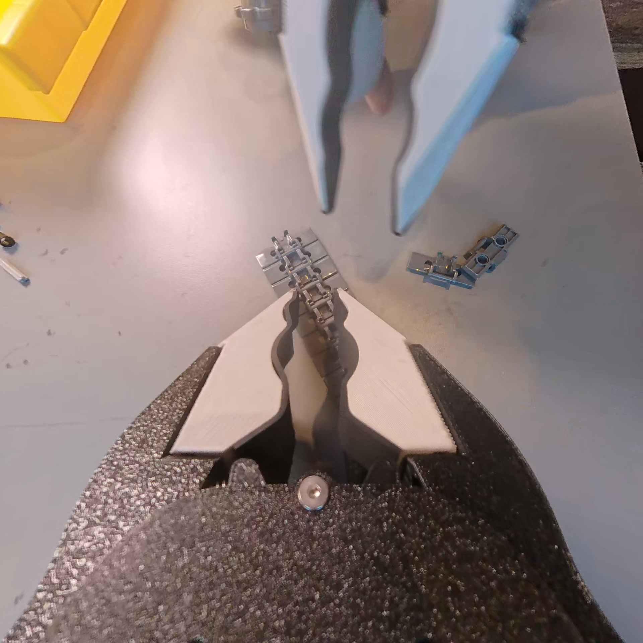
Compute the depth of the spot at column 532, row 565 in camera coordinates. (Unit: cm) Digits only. 4.6
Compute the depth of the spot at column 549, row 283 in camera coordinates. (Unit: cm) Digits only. 15.2
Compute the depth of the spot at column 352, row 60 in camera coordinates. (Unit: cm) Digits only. 10.5
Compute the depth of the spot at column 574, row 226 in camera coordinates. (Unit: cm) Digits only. 16.0
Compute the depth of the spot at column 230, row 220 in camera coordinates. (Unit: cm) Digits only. 17.4
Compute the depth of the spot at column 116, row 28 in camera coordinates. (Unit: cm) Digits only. 22.8
